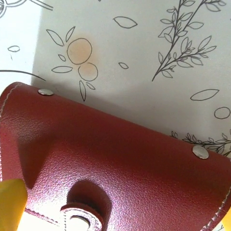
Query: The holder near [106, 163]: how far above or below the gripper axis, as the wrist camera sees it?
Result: 0.023 metres up.
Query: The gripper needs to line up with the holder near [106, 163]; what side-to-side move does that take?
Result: 0.006 metres left.
